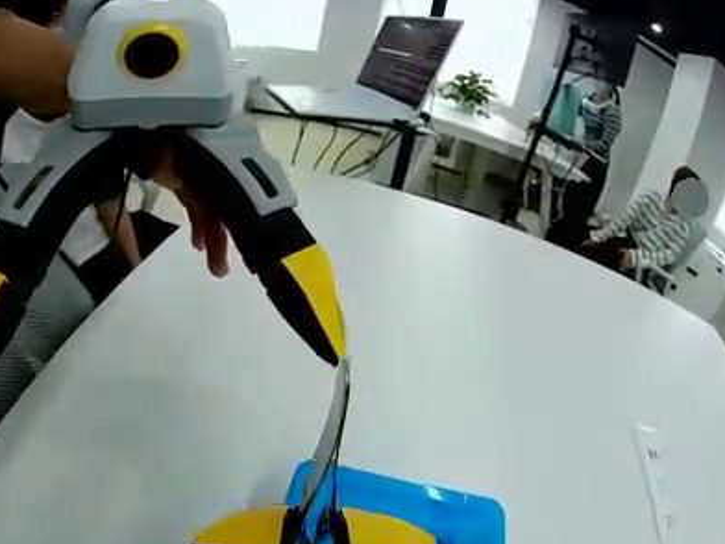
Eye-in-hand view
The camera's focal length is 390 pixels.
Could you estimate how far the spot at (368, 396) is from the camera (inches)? Approximately 12 in.
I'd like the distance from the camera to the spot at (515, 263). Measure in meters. Approximately 0.59 m.
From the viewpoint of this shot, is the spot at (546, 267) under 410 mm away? No.
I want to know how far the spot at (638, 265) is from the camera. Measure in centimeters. Approximately 159 cm.
